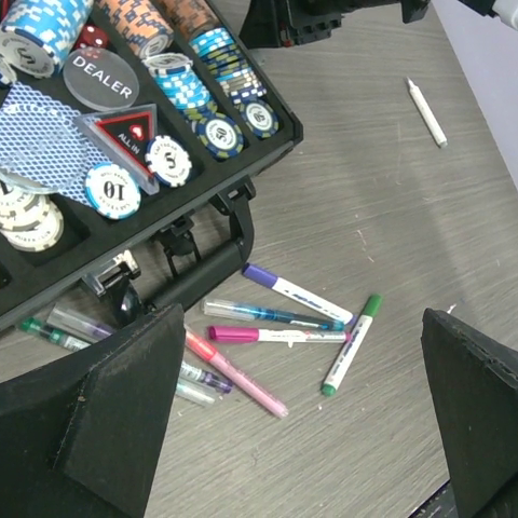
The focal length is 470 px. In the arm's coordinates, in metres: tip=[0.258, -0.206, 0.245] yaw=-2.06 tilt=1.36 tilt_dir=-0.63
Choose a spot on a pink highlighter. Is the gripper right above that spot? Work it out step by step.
Pink highlighter: pixel (200, 345)
Where the gripper would land: (119, 406)
Offset right in the picture ~ 0.050 m
Offset up in the picture ~ 0.049 m
Picture right, in the arm's axes = (cos(yaw), sin(yaw)) = (cos(-2.06), sin(-2.06)) = (-0.470, -0.883)
Picture up, in the arm's axes = (-sin(yaw), cos(yaw)) = (0.883, -0.470)
Move = offset right * picture right + offset up * picture up = 0.050 * (-0.470, -0.883) + 0.049 * (0.883, -0.470) = (0.020, -0.067) m
New position = tip + move = (0.258, -0.206) + (0.020, -0.067) = (0.278, -0.273) m
Distance to move = sqrt(0.020**2 + (-0.067)**2) = 0.070 m
Lined up (within 0.02 m)? 0.070 >= 0.02, so no
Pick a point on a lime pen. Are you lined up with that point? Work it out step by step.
Lime pen: pixel (362, 326)
Where the gripper would land: (119, 406)
Offset right in the picture ~ 0.212 m
Offset up in the picture ~ 0.094 m
Picture right, in the arm's axes = (cos(yaw), sin(yaw)) = (cos(-2.06), sin(-2.06)) = (-0.470, -0.883)
Picture up, in the arm's axes = (-sin(yaw), cos(yaw)) = (0.883, -0.470)
Move = offset right * picture right + offset up * picture up = 0.212 * (-0.470, -0.883) + 0.094 * (0.883, -0.470) = (-0.017, -0.231) m
New position = tip + move = (0.258, -0.206) + (-0.017, -0.231) = (0.241, -0.437) m
Distance to move = sqrt((-0.017)**2 + (-0.231)**2) = 0.232 m
Lined up (within 0.02 m)? 0.232 >= 0.02, so no
